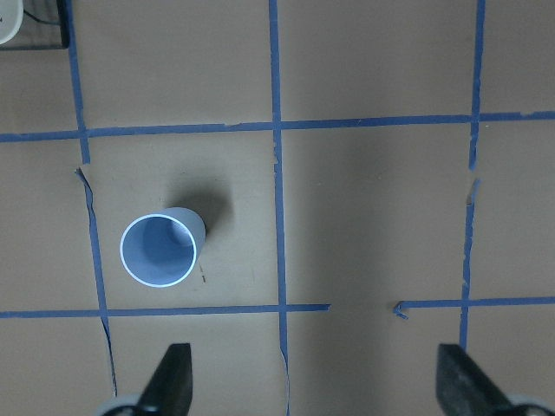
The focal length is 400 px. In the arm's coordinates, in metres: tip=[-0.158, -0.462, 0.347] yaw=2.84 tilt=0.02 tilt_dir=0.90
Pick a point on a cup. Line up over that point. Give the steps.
Cup: pixel (160, 244)
Spot straight below the gripper: (294, 216)
Error right in the picture ≈ -0.168 m
Error up in the picture ≈ -0.029 m
Picture right, in the arm's axes = (cos(yaw), sin(yaw)) = (cos(2.84), sin(2.84)) = (-0.955, 0.297)
Picture up, in the arm's axes = (-sin(yaw), cos(yaw)) = (-0.297, -0.955)
Move = error right · picture right + error up · picture up = -0.168 · (-0.955, 0.297) + (-0.029) · (-0.297, -0.955) = (0.169, -0.022) m
Goal = tip + move = (-0.158, -0.462) + (0.169, -0.022) = (0.011, -0.484) m
Length of the move = √(0.169² + (-0.022)²) = 0.170 m
Lined up before moving (within 0.02 m)? 0.170 ≥ 0.02, so no
